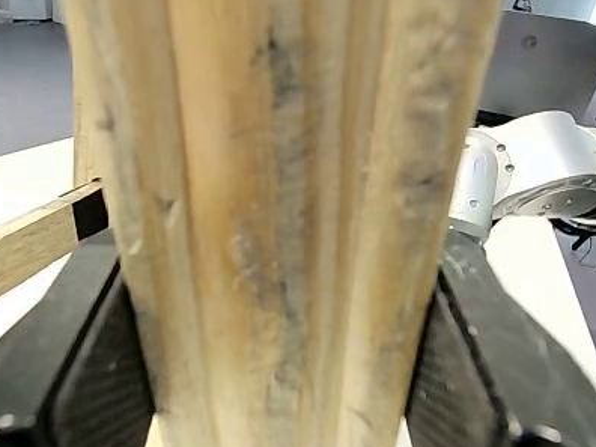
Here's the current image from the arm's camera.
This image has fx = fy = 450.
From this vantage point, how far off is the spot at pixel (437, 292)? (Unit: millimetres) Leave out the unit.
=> 67
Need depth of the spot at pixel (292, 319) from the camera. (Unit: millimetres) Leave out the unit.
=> 67
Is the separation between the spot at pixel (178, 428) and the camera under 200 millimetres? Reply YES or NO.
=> YES.
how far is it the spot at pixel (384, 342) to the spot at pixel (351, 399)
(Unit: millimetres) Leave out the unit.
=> 14
